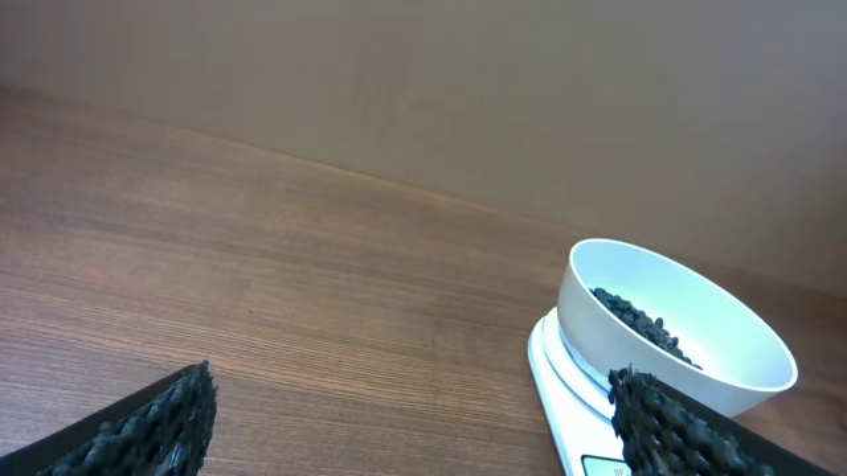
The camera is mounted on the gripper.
From the hand's current position, the scale at pixel (572, 385) is to the right.
The white bowl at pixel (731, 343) sits 14.4 inches from the gripper's fingertips.
Moving straight along its axis, the tool tip reaches the level of the scale at pixel (572, 385) after 6.6 inches.
